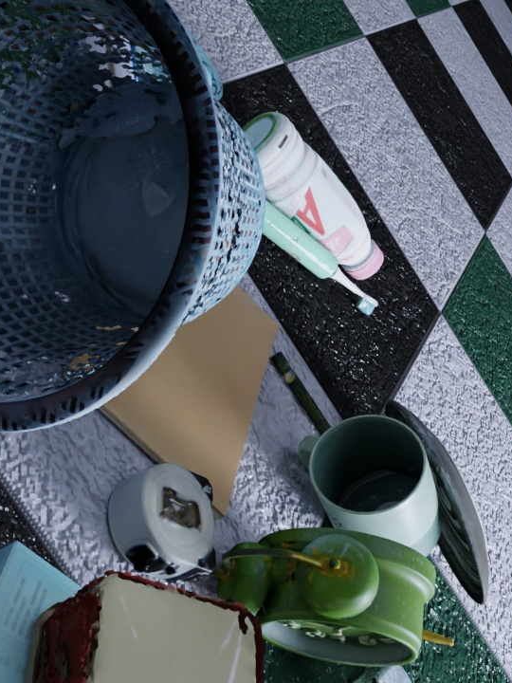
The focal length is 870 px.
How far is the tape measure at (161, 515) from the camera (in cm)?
52.5
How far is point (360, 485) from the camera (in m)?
0.619
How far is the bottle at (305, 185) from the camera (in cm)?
84.2
